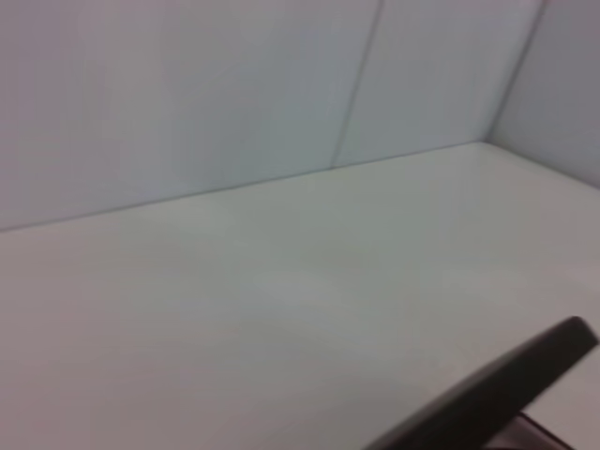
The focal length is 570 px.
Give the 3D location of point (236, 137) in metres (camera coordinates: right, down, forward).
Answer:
(-0.045, -0.072, 0.451)

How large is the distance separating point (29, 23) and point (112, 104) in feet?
0.23

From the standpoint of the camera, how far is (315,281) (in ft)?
1.25

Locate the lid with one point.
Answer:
(506, 384)

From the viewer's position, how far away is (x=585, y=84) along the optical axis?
2.542 ft

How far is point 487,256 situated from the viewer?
1.610 feet

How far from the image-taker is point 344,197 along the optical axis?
52.5 centimetres

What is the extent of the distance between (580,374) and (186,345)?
0.25 metres

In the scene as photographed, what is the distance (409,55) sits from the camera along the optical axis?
1.917ft

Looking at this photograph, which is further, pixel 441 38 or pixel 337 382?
pixel 441 38

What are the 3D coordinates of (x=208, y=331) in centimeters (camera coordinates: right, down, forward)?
(-4.7, 5.7, 31.1)

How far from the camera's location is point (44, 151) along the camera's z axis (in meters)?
0.34

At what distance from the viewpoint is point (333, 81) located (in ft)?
1.67

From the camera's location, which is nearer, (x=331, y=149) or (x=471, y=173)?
(x=331, y=149)

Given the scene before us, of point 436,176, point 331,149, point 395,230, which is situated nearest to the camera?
point 395,230

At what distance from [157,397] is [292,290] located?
127 mm

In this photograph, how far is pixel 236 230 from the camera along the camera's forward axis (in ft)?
1.37

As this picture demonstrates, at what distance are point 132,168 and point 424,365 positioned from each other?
0.23m
